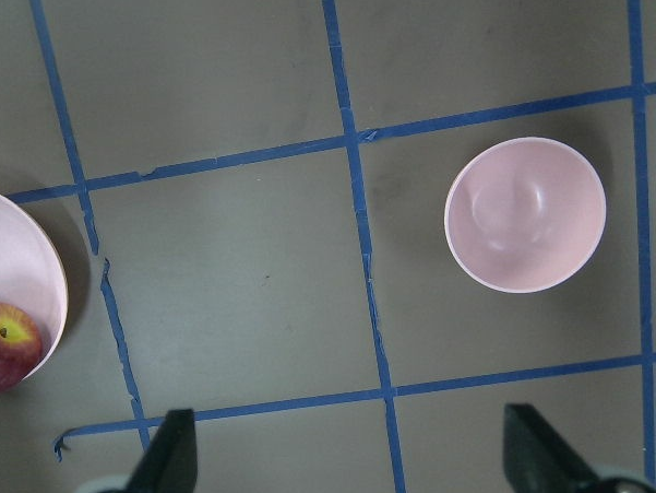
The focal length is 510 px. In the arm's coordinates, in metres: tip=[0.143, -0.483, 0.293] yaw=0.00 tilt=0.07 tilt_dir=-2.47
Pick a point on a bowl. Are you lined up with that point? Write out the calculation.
Bowl: pixel (526, 203)
Where the gripper would land: (342, 252)
Offset right in the image ≈ 0.155 m
Offset up in the image ≈ 0.042 m
Image right, in the arm's axes = (cos(yaw), sin(yaw)) = (cos(0.00), sin(0.00)) = (1.000, 0.000)
Image up, in the arm's axes = (-sin(yaw), cos(yaw)) = (0.000, 1.000)
Move = offset right * image right + offset up * image up = 0.155 * (1.000, 0.000) + 0.042 * (0.000, 1.000) = (0.155, 0.042) m
Goal = tip + move = (0.143, -0.483) + (0.155, 0.042) = (0.298, -0.441) m
Distance to move = sqrt(0.155^2 + 0.042^2) = 0.161 m
Lined up (within 0.02 m)? 0.161 >= 0.02, so no
